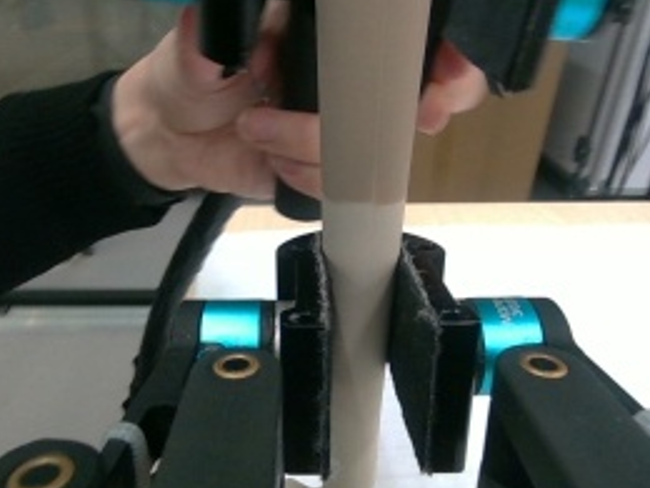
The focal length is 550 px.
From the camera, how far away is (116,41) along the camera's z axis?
1.994 m

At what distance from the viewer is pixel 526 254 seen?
53.4cm

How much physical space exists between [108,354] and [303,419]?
4.768ft

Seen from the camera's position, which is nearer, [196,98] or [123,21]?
[196,98]

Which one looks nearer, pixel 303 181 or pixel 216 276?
pixel 303 181

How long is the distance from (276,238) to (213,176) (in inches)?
11.25

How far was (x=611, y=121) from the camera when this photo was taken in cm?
202.1

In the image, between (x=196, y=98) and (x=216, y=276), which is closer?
(x=196, y=98)

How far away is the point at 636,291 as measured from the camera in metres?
0.486

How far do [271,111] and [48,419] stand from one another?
1238mm

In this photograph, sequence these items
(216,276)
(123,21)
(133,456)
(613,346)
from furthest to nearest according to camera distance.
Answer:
(123,21) → (216,276) → (613,346) → (133,456)

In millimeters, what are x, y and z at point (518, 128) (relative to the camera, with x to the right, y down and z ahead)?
(665, -395, 1914)

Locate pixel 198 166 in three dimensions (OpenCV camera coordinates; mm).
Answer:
(-59, -36, 251)

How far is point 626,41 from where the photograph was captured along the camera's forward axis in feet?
6.322

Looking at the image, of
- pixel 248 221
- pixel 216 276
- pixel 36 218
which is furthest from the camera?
pixel 248 221

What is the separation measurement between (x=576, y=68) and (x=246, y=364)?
7.981 ft

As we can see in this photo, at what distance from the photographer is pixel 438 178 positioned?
1.961 metres

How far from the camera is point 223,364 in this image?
67 millimetres

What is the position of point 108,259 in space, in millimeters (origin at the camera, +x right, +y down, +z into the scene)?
(-714, 50, 1759)

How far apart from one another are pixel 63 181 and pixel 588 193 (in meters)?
2.192

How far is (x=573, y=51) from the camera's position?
86.02 inches

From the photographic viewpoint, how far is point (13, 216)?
26.7cm

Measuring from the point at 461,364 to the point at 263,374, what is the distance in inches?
1.14
